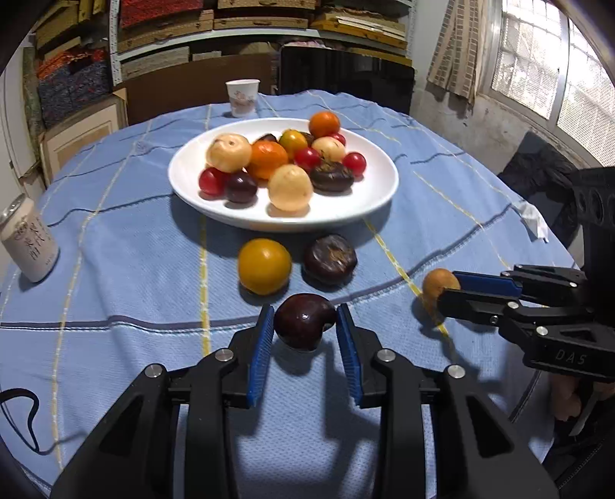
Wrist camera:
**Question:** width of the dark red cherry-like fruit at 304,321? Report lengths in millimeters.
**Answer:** 25 mm

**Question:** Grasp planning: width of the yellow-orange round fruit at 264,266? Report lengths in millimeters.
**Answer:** 36 mm

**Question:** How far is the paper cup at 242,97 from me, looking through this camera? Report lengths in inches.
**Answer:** 16.1 in

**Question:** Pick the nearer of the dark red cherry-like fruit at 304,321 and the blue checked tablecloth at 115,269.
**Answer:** the dark red cherry-like fruit

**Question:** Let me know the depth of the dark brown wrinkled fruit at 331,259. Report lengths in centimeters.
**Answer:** 16.7 cm

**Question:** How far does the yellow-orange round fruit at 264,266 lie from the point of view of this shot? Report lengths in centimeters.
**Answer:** 14.7 cm

